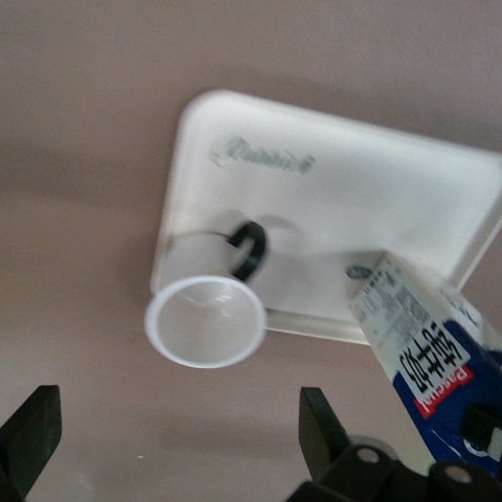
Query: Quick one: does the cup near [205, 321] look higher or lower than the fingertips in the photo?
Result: In the photo, the cup near [205, 321] appears higher than the fingertips.
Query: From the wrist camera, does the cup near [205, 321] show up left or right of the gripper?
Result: right
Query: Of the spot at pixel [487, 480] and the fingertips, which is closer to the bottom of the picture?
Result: The spot at pixel [487, 480] is closer to the bottom edge than the fingertips.
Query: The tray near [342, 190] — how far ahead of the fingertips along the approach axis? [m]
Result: About 0.206 m, forward only.
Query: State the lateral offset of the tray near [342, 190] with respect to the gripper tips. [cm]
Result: 13.2 cm right, approximately.
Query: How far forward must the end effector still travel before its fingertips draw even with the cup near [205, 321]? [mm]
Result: Something like 216 mm.
